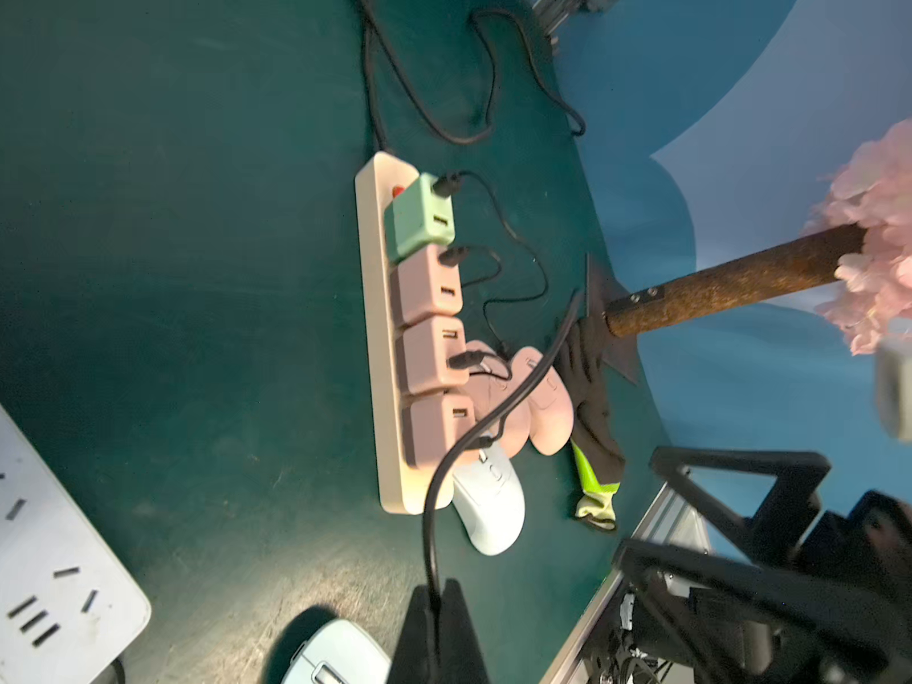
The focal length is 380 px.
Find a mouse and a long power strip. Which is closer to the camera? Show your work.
Mouse: at (489, 502), depth: about 29.1 cm
Long power strip: at (15, 585), depth: about 13.5 cm
Comparison: 13.5 < 29.1
Closer: long power strip
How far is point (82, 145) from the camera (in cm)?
19.2
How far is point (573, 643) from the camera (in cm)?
37.5
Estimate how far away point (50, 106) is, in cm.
18.6
